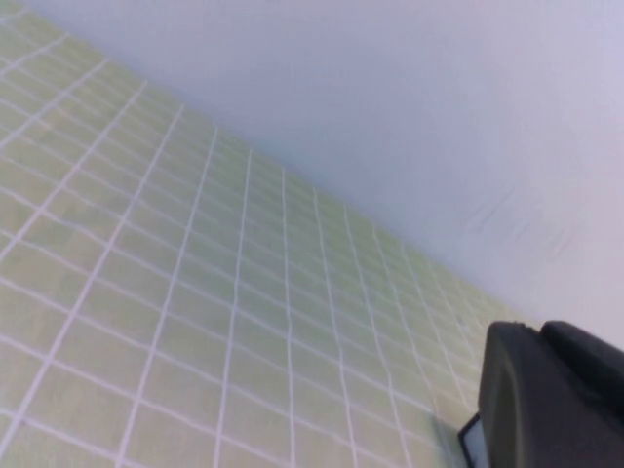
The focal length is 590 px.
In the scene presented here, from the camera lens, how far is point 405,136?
750 mm

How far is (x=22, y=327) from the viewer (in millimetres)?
296

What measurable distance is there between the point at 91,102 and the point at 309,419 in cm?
36.7

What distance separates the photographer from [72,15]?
2.154 ft

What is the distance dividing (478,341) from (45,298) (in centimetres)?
49.8

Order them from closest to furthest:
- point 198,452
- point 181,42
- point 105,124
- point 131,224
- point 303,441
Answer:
point 198,452 < point 303,441 < point 131,224 < point 105,124 < point 181,42

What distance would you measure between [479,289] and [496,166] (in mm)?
187

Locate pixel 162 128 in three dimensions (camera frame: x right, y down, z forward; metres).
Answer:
(-0.152, -0.124, 0.617)

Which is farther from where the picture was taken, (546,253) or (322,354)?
(546,253)

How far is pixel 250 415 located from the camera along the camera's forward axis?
13.62 inches

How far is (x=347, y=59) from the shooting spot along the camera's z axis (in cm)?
70.0

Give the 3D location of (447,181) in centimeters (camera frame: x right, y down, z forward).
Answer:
(18.3, -8.6, 78.2)

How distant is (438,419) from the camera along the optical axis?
474 millimetres

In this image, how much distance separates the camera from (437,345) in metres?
0.598

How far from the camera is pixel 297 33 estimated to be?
68.3 cm

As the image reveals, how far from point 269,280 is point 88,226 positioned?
0.508 ft

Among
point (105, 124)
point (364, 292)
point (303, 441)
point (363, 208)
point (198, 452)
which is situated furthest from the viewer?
point (363, 208)

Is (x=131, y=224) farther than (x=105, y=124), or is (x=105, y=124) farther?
(x=105, y=124)

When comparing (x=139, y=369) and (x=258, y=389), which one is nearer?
(x=139, y=369)

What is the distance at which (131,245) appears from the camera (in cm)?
41.0

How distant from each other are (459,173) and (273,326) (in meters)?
0.435

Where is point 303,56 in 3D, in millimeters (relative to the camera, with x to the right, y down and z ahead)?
(-6, -224, 695)

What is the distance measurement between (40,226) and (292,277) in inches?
8.72
